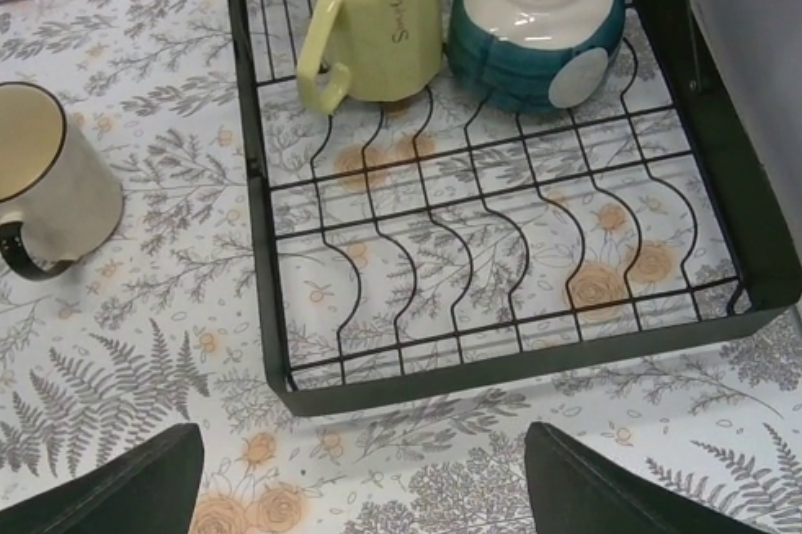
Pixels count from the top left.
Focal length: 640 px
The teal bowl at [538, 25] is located 33.3 cm from the end effector's fingertips.
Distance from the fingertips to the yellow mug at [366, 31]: 31.9 cm.
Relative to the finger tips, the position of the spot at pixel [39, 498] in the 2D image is lower.
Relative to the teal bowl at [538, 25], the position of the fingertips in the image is lower.
